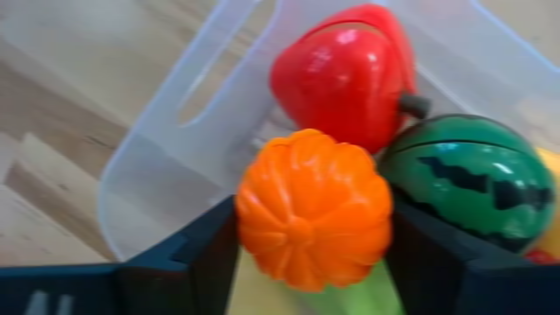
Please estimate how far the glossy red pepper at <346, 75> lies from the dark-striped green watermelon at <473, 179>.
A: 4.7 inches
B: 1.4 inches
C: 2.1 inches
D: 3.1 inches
C
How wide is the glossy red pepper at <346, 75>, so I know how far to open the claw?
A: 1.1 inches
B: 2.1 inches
B
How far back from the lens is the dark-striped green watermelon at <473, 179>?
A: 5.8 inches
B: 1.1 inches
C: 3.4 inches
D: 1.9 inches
C
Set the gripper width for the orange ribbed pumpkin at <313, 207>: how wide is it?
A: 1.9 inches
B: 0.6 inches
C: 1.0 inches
A
